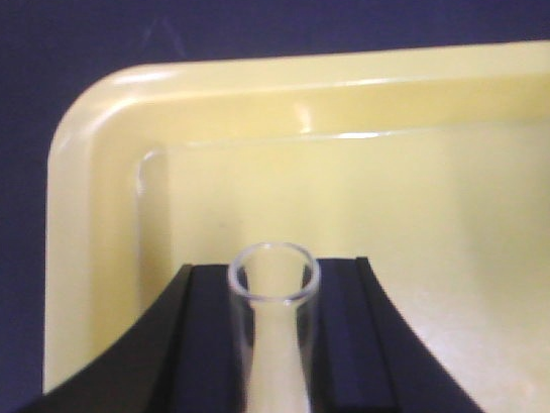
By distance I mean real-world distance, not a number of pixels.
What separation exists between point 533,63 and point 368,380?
7.12 inches

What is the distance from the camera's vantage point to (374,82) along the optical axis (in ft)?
0.646

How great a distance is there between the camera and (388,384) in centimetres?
7.3

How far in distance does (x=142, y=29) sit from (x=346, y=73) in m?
0.099

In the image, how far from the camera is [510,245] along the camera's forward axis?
0.217 metres

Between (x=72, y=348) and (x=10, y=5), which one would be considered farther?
(x=10, y=5)

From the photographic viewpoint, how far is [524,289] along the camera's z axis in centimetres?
21.3

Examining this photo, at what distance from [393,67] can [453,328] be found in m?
0.109

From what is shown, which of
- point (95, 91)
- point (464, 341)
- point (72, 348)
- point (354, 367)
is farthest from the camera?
point (464, 341)

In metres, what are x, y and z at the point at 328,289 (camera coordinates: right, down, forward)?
(0.010, 0.015, 0.094)

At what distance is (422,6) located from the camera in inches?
9.57

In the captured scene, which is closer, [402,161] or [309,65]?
[309,65]

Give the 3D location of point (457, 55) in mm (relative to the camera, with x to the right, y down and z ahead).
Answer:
(75, -62, 202)

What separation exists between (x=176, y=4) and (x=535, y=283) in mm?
202

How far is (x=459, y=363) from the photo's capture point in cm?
20.5

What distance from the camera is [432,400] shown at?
69 millimetres

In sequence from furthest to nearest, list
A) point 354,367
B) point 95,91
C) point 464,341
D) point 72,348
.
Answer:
point 464,341 → point 95,91 → point 72,348 → point 354,367

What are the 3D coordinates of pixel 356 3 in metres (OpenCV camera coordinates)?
(0.040, -0.100, 0.240)

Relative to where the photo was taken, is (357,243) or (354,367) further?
(357,243)

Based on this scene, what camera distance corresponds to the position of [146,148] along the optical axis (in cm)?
20.6

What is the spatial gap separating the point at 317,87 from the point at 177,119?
58 mm

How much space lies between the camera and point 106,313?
0.178 metres

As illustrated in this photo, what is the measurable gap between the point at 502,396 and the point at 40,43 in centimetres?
24.5
